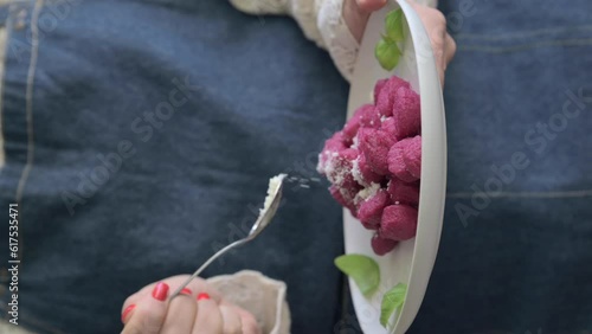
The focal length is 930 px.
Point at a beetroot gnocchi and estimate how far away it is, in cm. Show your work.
Pixel: (379, 164)
Endpoints: (377, 254), (384, 81)
Size in pixels = sqrt((384 - 377)**2 + (254 - 81)**2) = 173 px
True size ~ 11.3 cm
Distance from the camera = focal length * true size / size in pixels = 930 * 11.3 / 173 = 60.7 cm
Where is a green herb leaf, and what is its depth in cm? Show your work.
Pixel: (360, 271)
Endpoints: (342, 255), (377, 287)
Size in pixels = sqrt((377 - 342)**2 + (287 - 255)**2) = 47 px
True size ~ 3.5 cm
Distance from the camera = focal length * true size / size in pixels = 930 * 3.5 / 47 = 69.3 cm
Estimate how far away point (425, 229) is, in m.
0.55
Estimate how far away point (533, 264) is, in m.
0.76
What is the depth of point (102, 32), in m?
0.79
